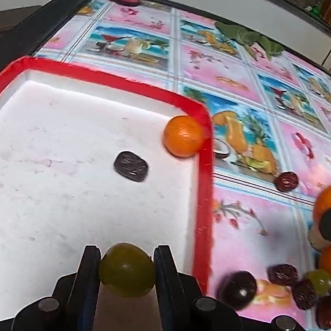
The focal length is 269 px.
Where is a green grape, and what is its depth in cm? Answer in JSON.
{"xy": [127, 271], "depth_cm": 10.9}
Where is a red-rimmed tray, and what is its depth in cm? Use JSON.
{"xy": [203, 203], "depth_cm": 19.3}
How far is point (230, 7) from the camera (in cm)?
103.9
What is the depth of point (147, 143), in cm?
24.0
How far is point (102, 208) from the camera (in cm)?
19.2
